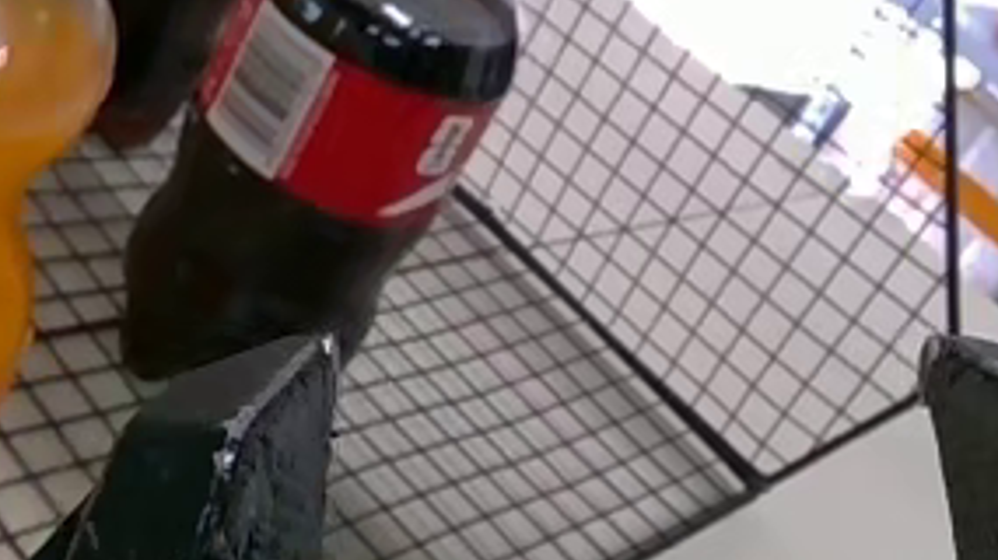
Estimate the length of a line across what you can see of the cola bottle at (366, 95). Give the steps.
Actual size ~ 5.6 cm
Endpoints: (233, 29), (475, 149)
Size in the image = sqrt((475 - 233)**2 + (149 - 29)**2) = 270 px
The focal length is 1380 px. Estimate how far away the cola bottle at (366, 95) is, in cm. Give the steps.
Depth = focal length * actual size / size in the image = 1380 * 5.6 / 270 = 28.6 cm
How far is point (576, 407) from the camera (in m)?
0.41
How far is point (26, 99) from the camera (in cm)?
17.5
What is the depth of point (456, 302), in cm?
42.1
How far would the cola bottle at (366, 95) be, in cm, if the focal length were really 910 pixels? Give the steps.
Depth = focal length * actual size / size in the image = 910 * 5.6 / 270 = 18.9 cm
